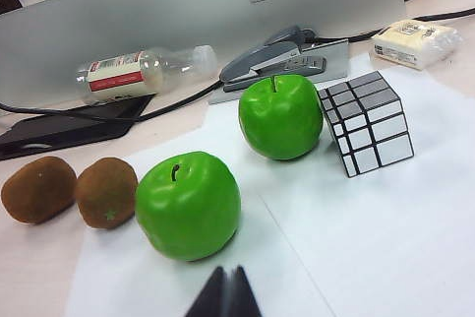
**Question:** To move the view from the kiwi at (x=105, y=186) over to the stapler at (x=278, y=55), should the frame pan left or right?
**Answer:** Right

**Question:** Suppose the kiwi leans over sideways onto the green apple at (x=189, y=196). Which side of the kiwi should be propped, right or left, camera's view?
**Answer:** Right

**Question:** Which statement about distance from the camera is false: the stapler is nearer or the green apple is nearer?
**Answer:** The stapler is nearer

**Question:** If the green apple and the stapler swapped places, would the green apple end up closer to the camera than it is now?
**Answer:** No

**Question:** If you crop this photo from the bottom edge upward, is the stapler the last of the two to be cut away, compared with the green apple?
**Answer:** Yes

